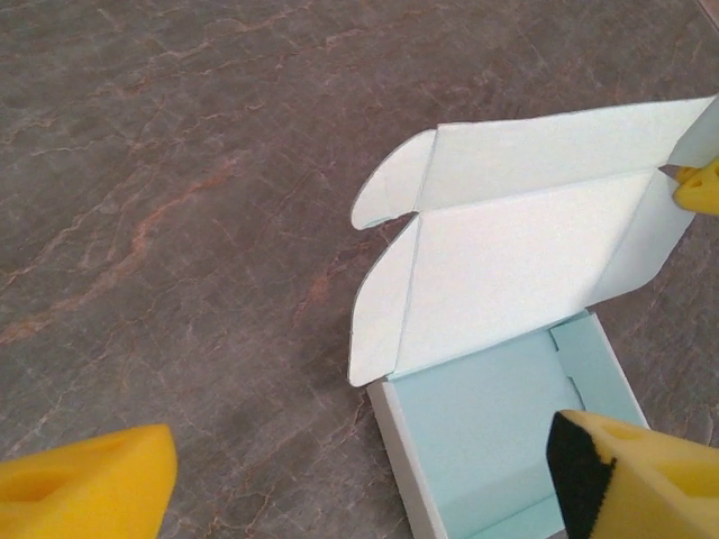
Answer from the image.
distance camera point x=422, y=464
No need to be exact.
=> 10 in
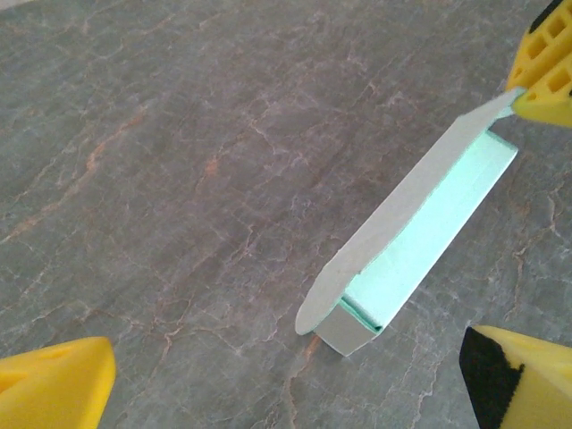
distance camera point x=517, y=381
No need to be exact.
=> 3 in
